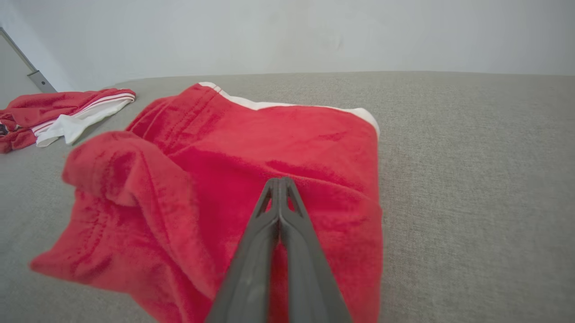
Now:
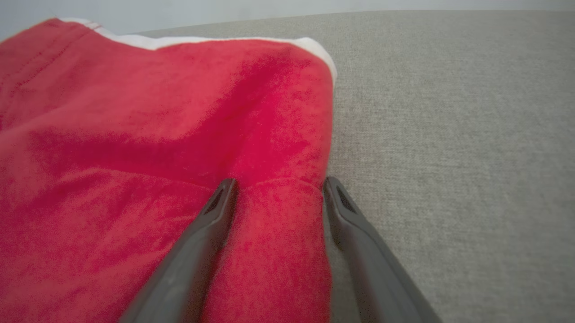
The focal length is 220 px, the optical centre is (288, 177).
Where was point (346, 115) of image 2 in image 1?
[385, 164]
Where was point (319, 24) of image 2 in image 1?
[367, 84]
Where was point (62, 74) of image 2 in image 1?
[200, 124]
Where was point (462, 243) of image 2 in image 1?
[466, 267]
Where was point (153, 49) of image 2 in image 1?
[256, 109]
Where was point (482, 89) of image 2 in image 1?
[498, 153]
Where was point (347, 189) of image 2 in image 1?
[384, 220]
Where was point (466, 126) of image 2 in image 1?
[481, 182]
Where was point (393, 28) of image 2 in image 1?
[430, 93]
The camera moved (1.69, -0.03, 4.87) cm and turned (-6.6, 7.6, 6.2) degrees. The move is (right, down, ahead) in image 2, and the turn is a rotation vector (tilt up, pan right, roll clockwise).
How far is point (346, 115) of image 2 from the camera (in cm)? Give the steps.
In image 1: (385, 164)
Lens distortion: small
Without the rotation = (385, 164) rotated by (6.6, -7.6, -6.2) degrees = (350, 131)
Shift in y = 131 − 115 = 16 px
Pixels from centre = 131 − 177 = -46 px
Depth = (focal length × move down − pixels from centre × move ahead) / shift = (220 × (-0.03) − (-46) × 4.87) / 16 = (-6.6 − (-224.02)) / 16 = 217.42 / 16 = 13.6 cm
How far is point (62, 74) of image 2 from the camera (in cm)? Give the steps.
In image 1: (200, 124)
Lens distortion: too large to triangulate
Depth by eye ≈ 9.8 cm
